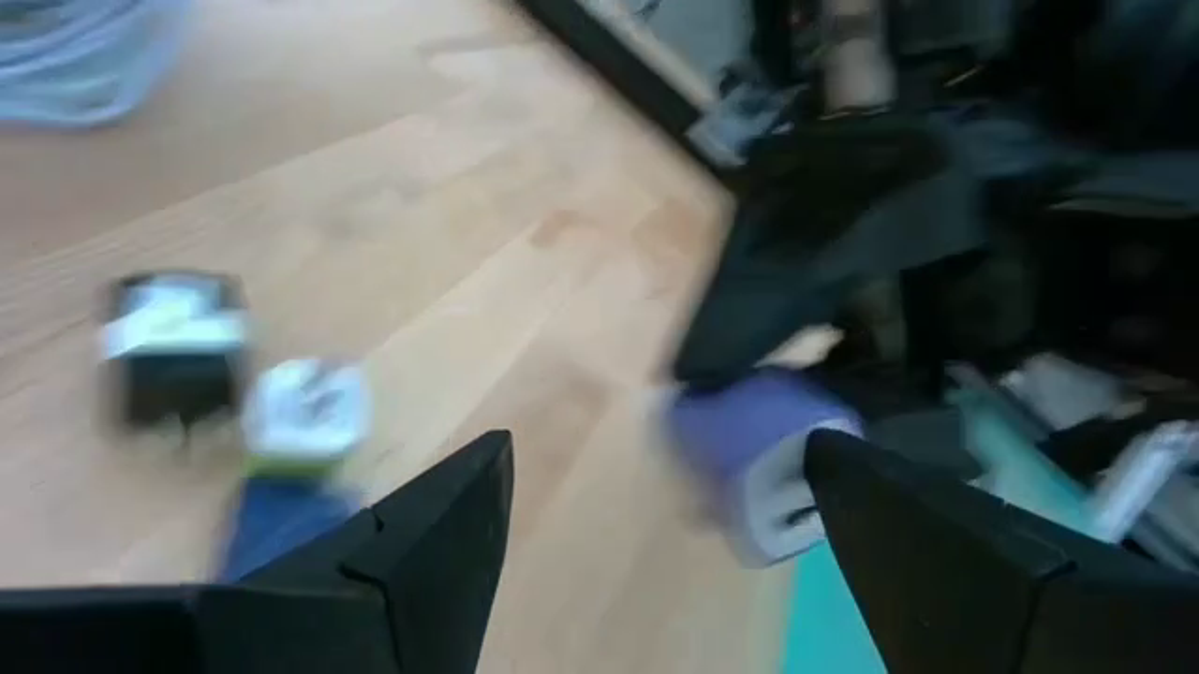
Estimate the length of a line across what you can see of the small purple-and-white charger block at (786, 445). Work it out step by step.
Actual span: about 3.2 cm
Edge pixels: (709, 492), (850, 408)
Span in pixels = sqrt((850 - 709)^2 + (492 - 408)^2) = 164 px
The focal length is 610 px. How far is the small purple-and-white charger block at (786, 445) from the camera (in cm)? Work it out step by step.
Distance = focal length * actual span / span in pixels = 610 * 3.2 / 164 = 11.9 cm
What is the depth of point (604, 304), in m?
0.345
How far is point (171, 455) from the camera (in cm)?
18.7
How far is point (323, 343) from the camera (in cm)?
23.7
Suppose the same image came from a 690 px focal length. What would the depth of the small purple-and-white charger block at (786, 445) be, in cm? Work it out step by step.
Distance = focal length * actual span / span in pixels = 690 * 3.2 / 164 = 13.5 cm
